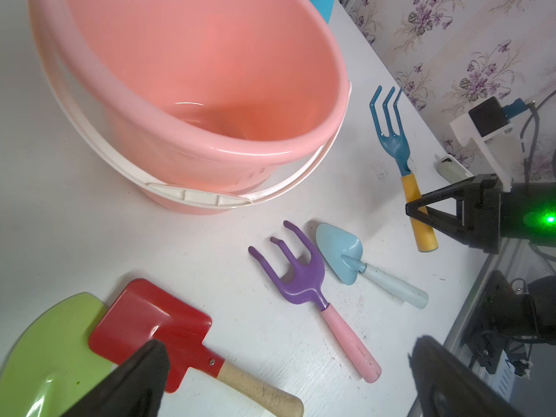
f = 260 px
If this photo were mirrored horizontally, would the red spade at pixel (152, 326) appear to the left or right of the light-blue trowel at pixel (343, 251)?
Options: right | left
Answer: right
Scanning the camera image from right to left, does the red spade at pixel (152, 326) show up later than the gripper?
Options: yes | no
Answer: yes
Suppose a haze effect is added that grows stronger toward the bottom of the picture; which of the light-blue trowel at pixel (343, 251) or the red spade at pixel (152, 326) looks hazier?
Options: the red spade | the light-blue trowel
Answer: the red spade
